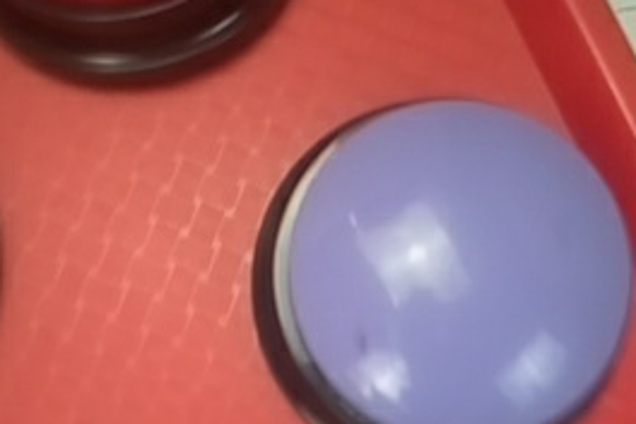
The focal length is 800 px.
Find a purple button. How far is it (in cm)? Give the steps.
Position in the image: (451, 280)
Endpoints: (278, 322), (629, 245)
Apparent size = √((629 - 278)² + (322 - 245)²) = 359 px
Actual size ≈ 7.4 cm
Distance = focal length · actual size / apparent size = 800 · 7.4 / 359 = 16.5 cm
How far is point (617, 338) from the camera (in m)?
0.16
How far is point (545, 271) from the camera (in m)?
0.16
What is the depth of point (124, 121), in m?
0.19
